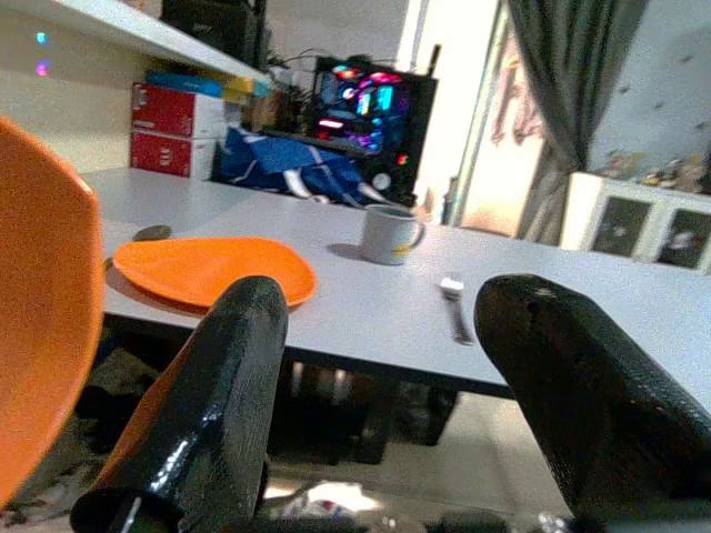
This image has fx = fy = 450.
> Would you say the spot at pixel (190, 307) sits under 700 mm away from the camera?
yes
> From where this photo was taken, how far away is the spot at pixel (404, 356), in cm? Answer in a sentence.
The distance between the lens and the spot at pixel (404, 356) is 42.5 cm.
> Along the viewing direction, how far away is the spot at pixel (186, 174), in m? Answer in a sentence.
The depth of the spot at pixel (186, 174) is 1.075 m.
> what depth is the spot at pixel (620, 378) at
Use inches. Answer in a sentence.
Looking through the camera, the spot at pixel (620, 378) is about 2.5 in away.
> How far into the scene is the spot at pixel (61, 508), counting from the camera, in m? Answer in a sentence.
The estimated depth of the spot at pixel (61, 508) from the camera is 0.725 m.
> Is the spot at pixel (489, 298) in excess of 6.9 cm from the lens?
yes
